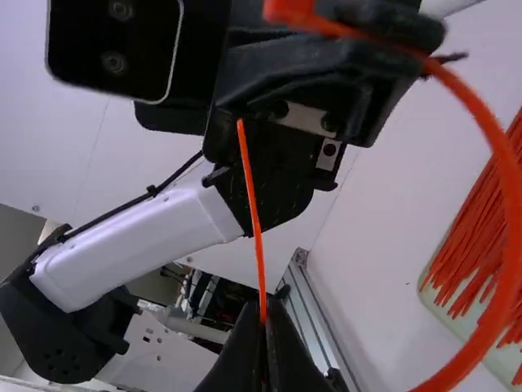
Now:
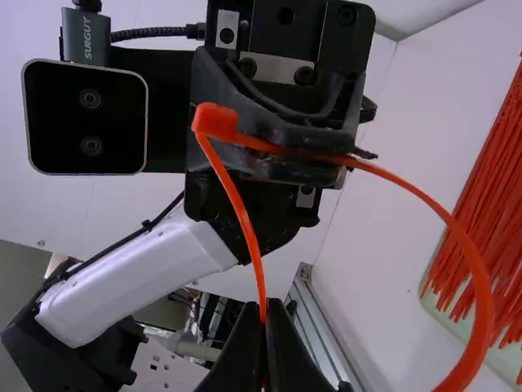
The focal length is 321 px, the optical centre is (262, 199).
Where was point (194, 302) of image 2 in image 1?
[186, 279]
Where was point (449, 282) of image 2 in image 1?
[450, 279]
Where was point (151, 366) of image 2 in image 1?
[144, 338]
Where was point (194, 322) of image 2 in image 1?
[185, 299]
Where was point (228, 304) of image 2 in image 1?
[220, 283]
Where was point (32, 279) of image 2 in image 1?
[25, 246]
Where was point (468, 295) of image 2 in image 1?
[469, 292]
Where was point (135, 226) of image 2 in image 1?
[133, 198]
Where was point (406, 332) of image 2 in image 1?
[401, 325]
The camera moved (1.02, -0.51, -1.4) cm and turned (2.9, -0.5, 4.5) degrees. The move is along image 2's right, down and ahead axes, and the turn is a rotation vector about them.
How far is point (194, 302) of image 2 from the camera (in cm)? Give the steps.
In image 1: (186, 279)
Lens distortion: small
With the camera's turn undone = (186, 279) rotated by (-2.9, 0.5, -4.5) degrees = (195, 302)
Disparity in x = 195 − 194 = 1 px, too small to triangulate
Estimated depth ≈ 199.7 cm
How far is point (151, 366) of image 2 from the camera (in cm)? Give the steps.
In image 1: (144, 338)
Lens distortion: small
With the camera's turn undone = (144, 338) rotated by (-2.9, 0.5, -4.5) degrees = (156, 366)
Disparity in x = 156 − 151 = 5 px, too small to triangulate
Estimated depth ≈ 33.4 cm
